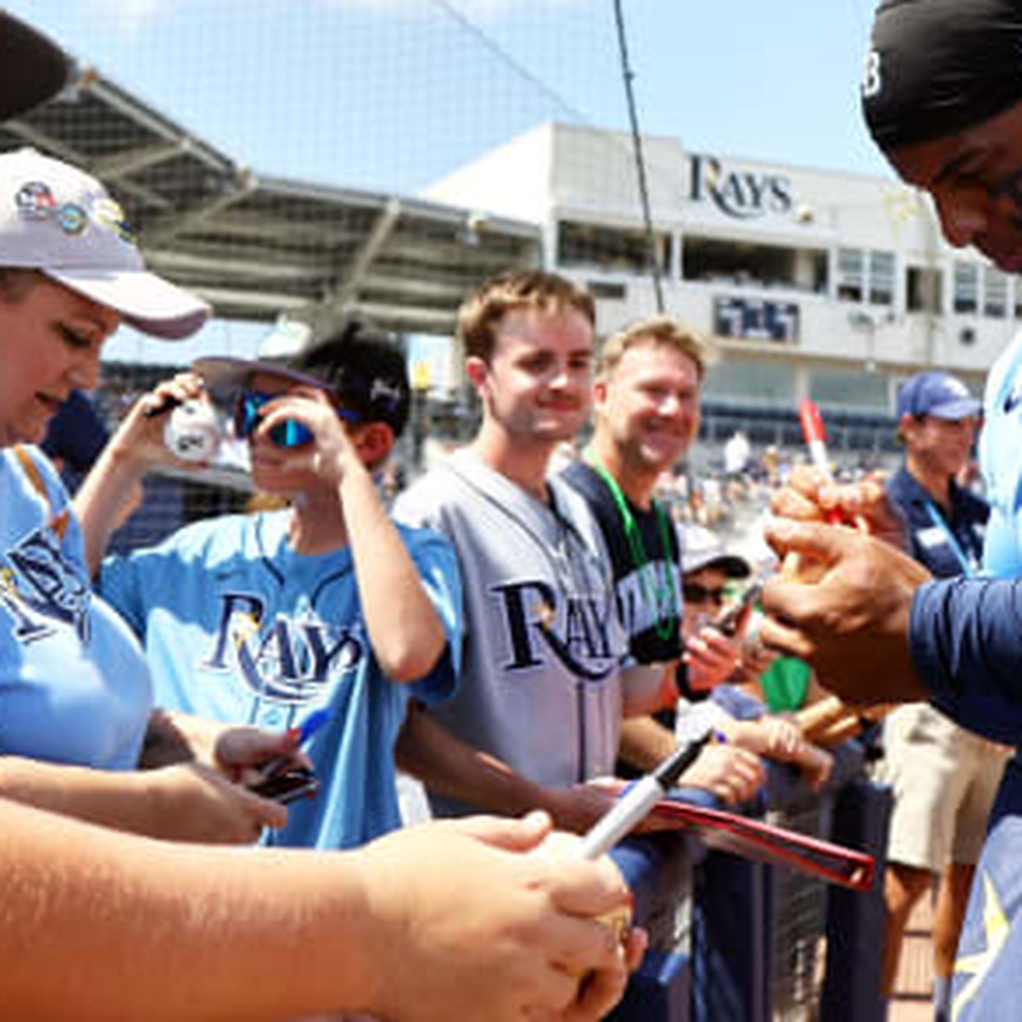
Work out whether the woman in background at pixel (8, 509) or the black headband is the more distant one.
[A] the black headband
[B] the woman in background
[B] the woman in background

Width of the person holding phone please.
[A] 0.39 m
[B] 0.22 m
[A] 0.39 m

